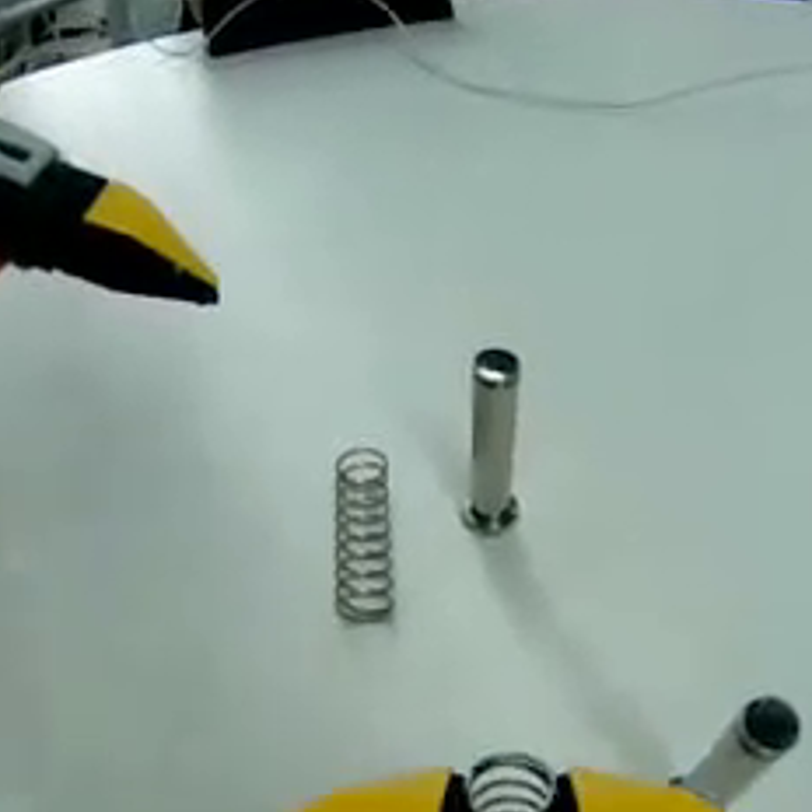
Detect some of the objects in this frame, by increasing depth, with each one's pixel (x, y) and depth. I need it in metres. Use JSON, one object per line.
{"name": "metal cylindrical pin", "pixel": [761, 733], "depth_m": 0.113}
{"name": "metal cylindrical pin", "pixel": [491, 505], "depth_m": 0.207}

